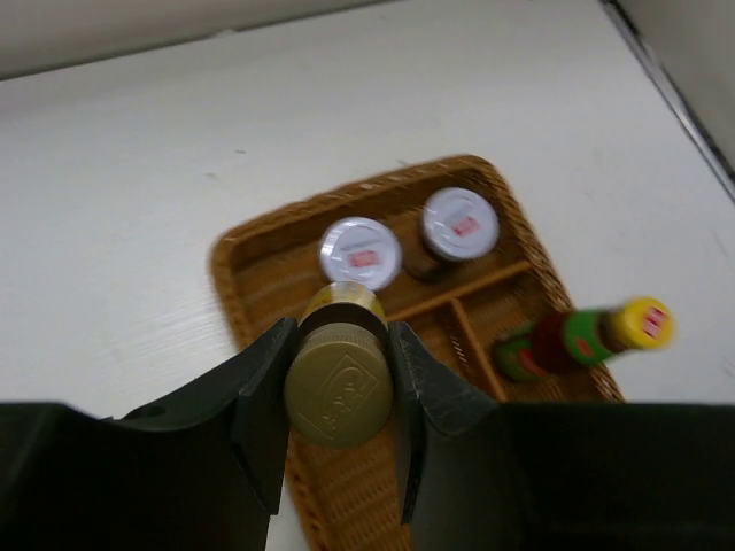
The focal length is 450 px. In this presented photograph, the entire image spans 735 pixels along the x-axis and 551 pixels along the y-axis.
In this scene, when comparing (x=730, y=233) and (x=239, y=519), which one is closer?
(x=239, y=519)

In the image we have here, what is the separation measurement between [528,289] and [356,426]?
0.375 m

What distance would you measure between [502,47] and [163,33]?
1.346ft

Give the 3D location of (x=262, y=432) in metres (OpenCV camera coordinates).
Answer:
(-0.021, 0.033, 0.099)

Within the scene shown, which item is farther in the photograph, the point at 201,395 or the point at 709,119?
the point at 709,119

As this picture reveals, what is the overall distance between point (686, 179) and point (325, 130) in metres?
0.457

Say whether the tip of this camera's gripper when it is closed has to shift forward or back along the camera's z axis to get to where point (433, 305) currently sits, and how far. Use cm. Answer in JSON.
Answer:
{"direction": "forward", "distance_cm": 24.8}

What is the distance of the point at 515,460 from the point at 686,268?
0.612m

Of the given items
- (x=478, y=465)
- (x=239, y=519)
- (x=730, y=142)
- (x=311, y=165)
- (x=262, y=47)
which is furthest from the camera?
(x=730, y=142)

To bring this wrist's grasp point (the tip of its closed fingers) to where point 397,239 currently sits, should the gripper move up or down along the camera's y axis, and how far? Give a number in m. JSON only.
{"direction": "up", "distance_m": 0.059}

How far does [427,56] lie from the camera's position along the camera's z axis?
55.3 cm

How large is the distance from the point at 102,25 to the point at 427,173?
0.368 meters

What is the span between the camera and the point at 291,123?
0.495m

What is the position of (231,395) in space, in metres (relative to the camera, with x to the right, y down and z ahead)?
(-0.024, 0.022, 0.084)

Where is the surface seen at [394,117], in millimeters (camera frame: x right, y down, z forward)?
(41, -187, 519)

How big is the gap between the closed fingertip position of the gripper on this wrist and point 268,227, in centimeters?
26.3

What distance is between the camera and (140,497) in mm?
53

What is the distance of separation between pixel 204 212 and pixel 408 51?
1.046ft

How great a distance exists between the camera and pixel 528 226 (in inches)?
17.17

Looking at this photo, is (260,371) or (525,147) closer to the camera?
(260,371)

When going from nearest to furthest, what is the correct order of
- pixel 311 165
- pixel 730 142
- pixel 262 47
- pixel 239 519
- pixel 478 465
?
pixel 478 465 → pixel 239 519 → pixel 311 165 → pixel 262 47 → pixel 730 142

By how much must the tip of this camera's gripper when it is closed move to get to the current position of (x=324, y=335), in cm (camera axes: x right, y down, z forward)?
(-0.4, -0.2, -3.2)

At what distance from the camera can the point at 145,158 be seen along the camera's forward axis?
0.456 m

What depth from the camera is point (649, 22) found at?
667 mm

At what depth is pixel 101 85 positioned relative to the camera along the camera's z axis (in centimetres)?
47.1

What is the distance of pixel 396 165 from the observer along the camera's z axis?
0.502 meters

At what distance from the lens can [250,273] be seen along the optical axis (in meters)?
0.432
